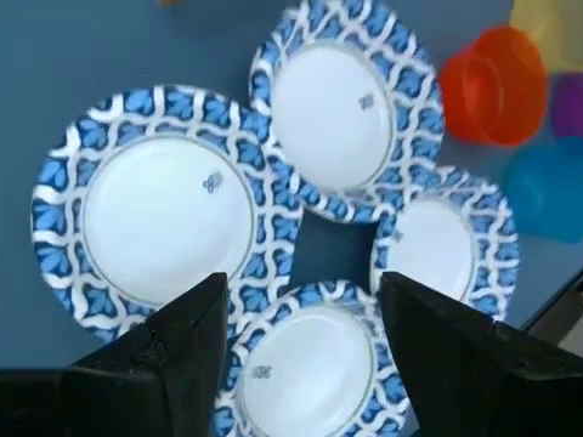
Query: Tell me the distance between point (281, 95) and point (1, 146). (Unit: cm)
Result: Straight line: 21.4 cm.
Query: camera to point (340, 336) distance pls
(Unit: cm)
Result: The depth is 37.7 cm.
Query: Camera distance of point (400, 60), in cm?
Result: Around 36.2 cm.
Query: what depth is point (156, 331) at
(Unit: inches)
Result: Roughly 2.7 in.
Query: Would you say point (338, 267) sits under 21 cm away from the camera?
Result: no
